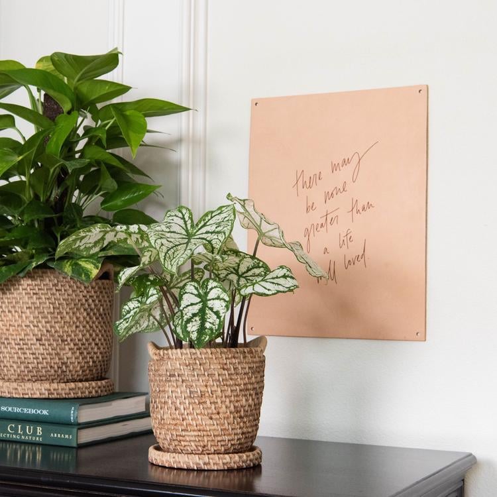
What is the length of the heart-shaped leaf at (272, 234) at its widest or tallest, whichever is longer in cm? Just the number. 20
What is the length of the basket rim at (207, 352) at its widest or tallest, whichever is longer in cm? Just the number. 18
What is the length of the woven basket saucer at (204, 460) at its widest or tallest, whichever is longer in cm? Just the number. 17
Let me know the depth of the glossy green leaf at (143, 108). [cm] Just the number. 201
how wide would u say the woven basket planter at (207, 403) is
[cm] Just the number. 19
What's the distance to the woven basket saucer at (204, 460) from the camera position in cm? Just the number. 167
